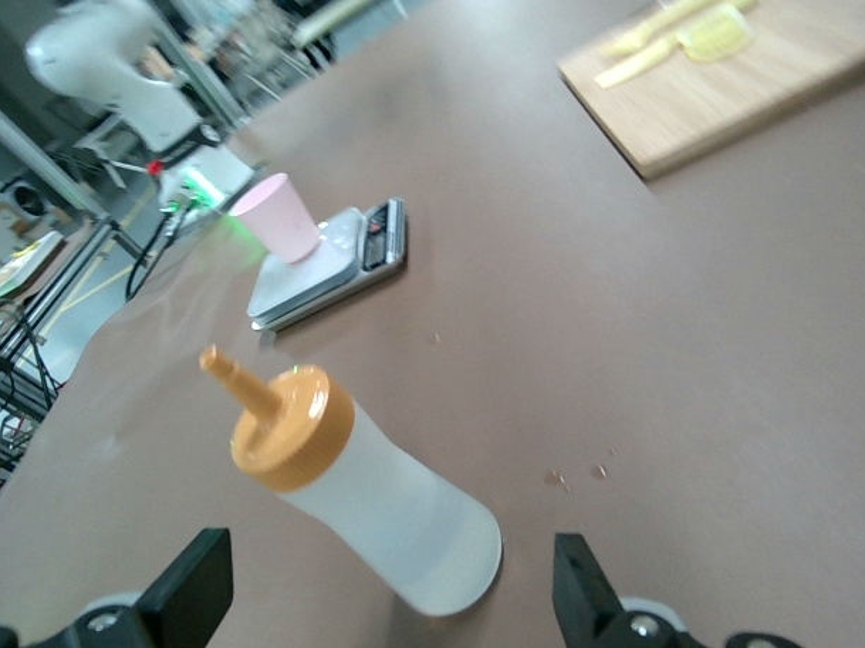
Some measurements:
Does aligning the hand with the small translucent whitish squeeze bottle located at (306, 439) involve moving right? Write 1 for yes and 0 for no.
Answer: 0
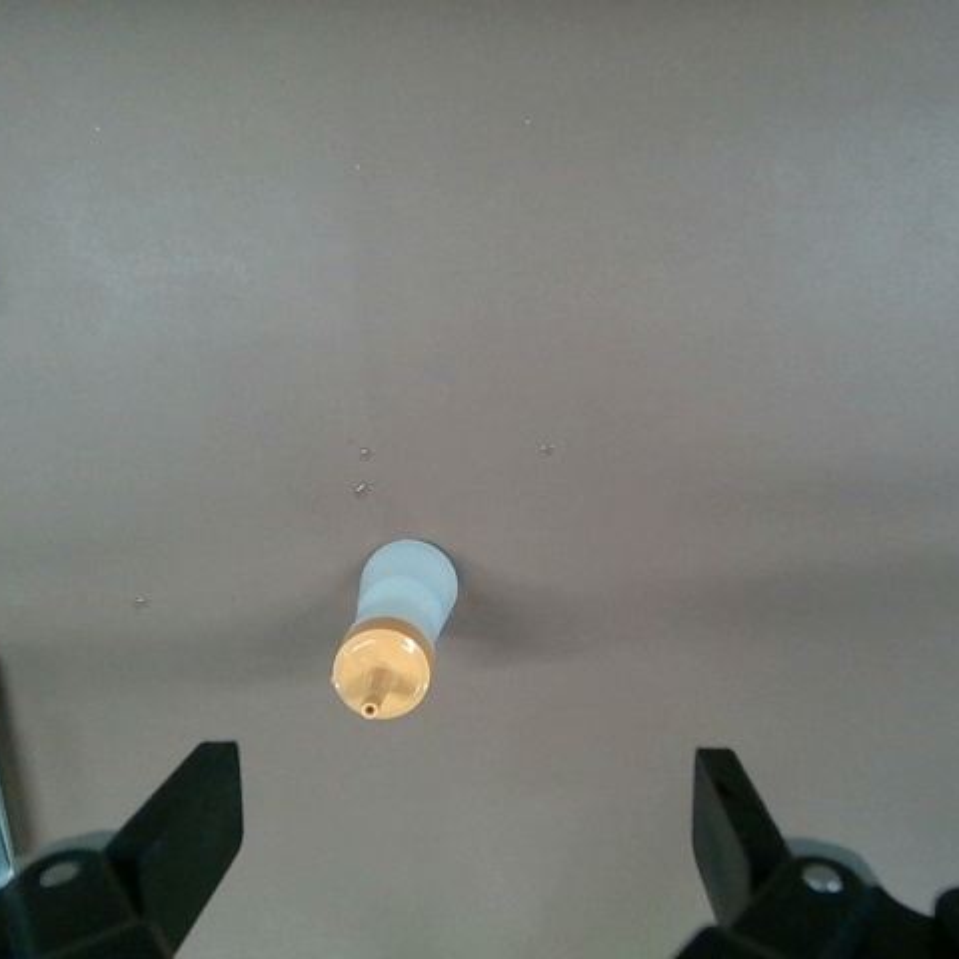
Does aligning the hand with the small translucent whitish squeeze bottle involve moving right? Write 1 for yes and 0 for no.
Answer: 0
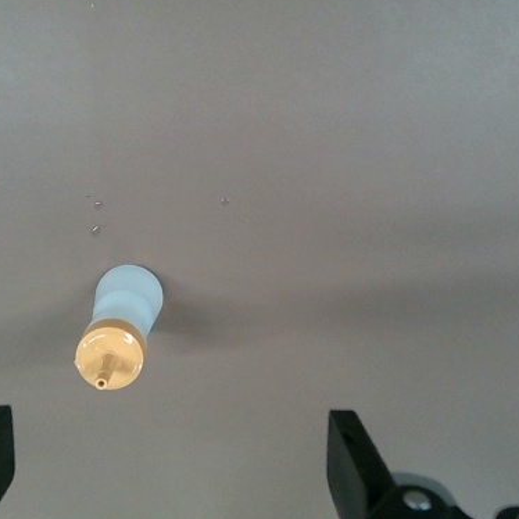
Does aligning the hand with the small translucent whitish squeeze bottle involve moving right? Write 1 for yes and 0 for no.
Answer: 0
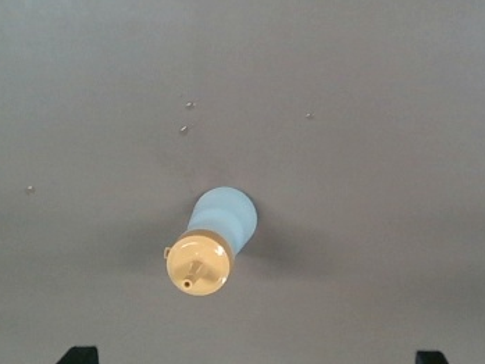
Does aligning the hand with the small translucent whitish squeeze bottle involve moving right? Write 1 for yes and 0 for no.
Answer: 0
